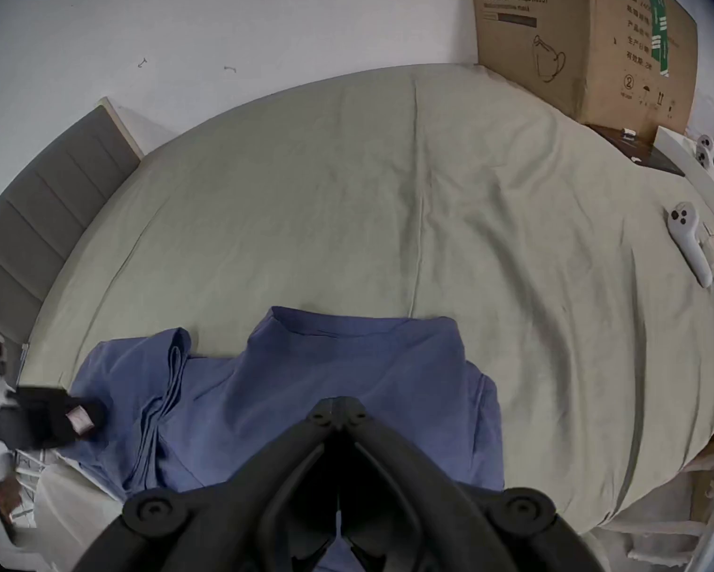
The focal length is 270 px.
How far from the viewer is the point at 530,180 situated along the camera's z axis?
0.924ft

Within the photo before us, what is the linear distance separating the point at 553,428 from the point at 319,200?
0.33m

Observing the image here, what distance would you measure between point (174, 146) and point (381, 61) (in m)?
0.83

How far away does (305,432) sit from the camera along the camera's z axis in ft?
0.25

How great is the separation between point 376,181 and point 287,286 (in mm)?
177

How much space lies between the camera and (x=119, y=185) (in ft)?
2.48

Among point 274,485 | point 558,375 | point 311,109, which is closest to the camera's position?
point 274,485

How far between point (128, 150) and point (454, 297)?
1383 mm

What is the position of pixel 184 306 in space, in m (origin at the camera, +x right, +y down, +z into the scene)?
(-0.197, 0.023, 0.263)

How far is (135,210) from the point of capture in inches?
18.90

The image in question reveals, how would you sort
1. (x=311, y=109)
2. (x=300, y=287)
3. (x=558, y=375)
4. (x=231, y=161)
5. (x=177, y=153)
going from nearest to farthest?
(x=558, y=375) → (x=300, y=287) → (x=231, y=161) → (x=311, y=109) → (x=177, y=153)

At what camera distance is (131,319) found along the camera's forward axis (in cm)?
27.1

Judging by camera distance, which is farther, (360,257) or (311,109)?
(311,109)

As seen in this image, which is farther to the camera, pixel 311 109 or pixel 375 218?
pixel 311 109

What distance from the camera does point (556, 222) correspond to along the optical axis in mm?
238

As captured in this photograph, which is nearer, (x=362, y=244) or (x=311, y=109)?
(x=362, y=244)

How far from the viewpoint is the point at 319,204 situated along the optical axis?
0.32 meters

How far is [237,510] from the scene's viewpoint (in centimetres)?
4.1

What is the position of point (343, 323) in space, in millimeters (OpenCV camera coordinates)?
(-10, 29, 208)

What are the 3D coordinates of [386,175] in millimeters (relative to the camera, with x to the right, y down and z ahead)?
(39, -143, 327)

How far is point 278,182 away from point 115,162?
1016 millimetres

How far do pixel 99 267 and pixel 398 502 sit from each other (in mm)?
646

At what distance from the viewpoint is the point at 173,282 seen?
0.953 feet
